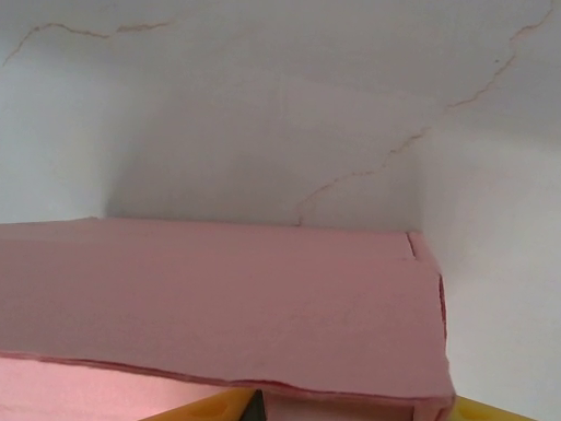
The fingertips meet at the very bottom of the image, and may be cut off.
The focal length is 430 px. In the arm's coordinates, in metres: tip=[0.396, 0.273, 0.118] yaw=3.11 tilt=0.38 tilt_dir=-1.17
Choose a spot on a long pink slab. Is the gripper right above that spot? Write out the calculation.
Long pink slab: at (319, 314)
Where the gripper would land: (342, 410)
Error right in the picture ~ -0.006 m
Error up in the picture ~ 0.021 m
Picture right, in the arm's axes = (cos(yaw), sin(yaw)) = (cos(3.11), sin(3.11)) = (-1.000, 0.032)
Picture up, in the arm's axes = (-sin(yaw), cos(yaw)) = (-0.032, -1.000)
Move = error right * picture right + error up * picture up = -0.006 * (-1.000, 0.032) + 0.021 * (-0.032, -1.000) = (0.005, -0.021) m
New position = tip + move = (0.396, 0.273) + (0.005, -0.021) = (0.401, 0.252) m
Distance to move = sqrt(0.005**2 + (-0.021)**2) = 0.022 m
Lined up (within 0.02 m)? 0.022 >= 0.02, so no
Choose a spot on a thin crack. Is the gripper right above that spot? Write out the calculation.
Thin crack: at (305, 207)
Where the gripper would land: (342, 410)
Error right in the picture ~ -0.033 m
Error up in the picture ~ 0.043 m
Picture right, in the arm's axes = (cos(yaw), sin(yaw)) = (cos(3.11), sin(3.11)) = (-1.000, 0.032)
Picture up, in the arm's axes = (-sin(yaw), cos(yaw)) = (-0.032, -1.000)
Move = error right * picture right + error up * picture up = -0.033 * (-1.000, 0.032) + 0.043 * (-0.032, -1.000) = (0.032, -0.044) m
New position = tip + move = (0.396, 0.273) + (0.032, -0.044) = (0.428, 0.229) m
Distance to move = sqrt(0.032**2 + (-0.044)**2) = 0.054 m
Lined up (within 0.02 m)? 0.054 >= 0.02, so no
